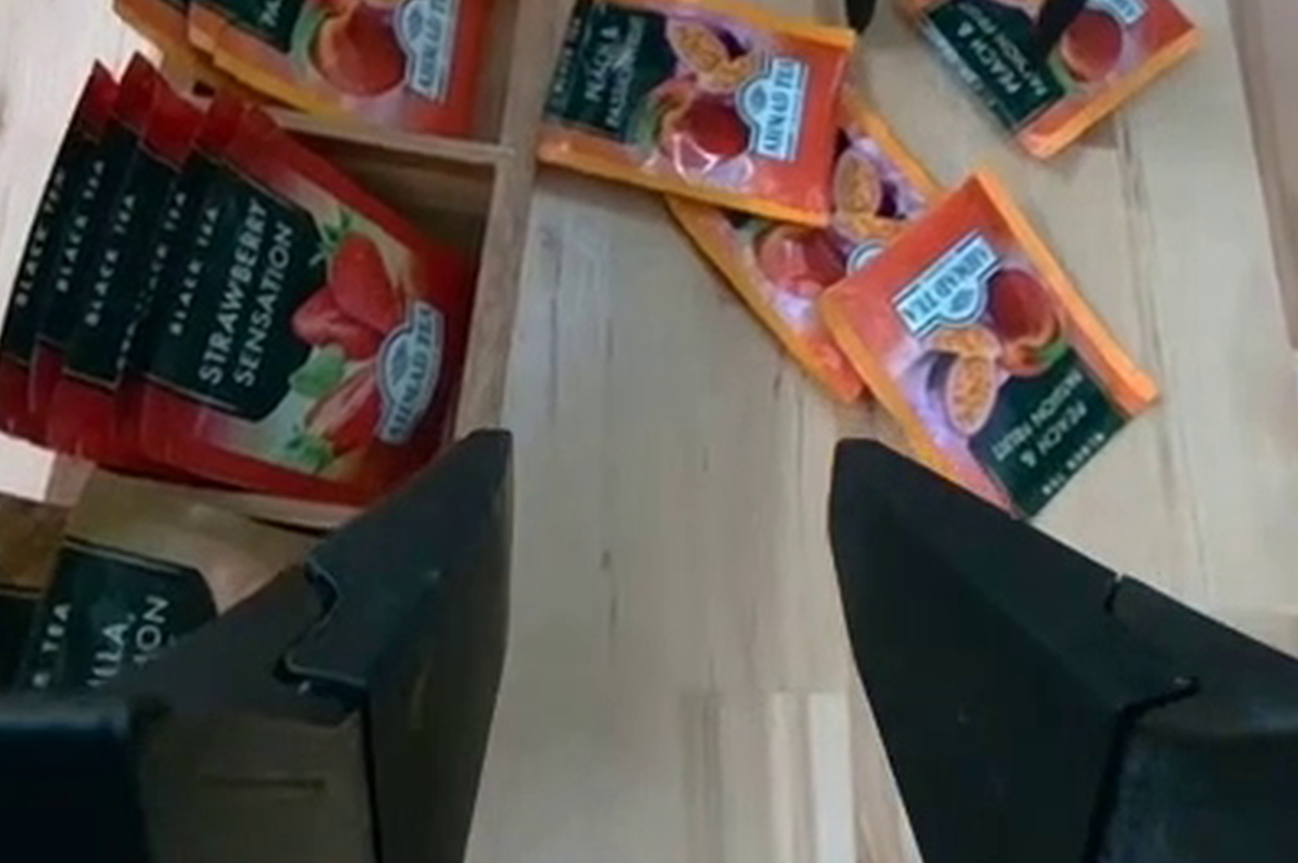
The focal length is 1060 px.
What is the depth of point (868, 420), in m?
0.27
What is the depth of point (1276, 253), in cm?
29.7
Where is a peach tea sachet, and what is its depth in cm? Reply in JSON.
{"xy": [972, 341], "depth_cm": 26.7}
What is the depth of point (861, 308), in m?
0.26
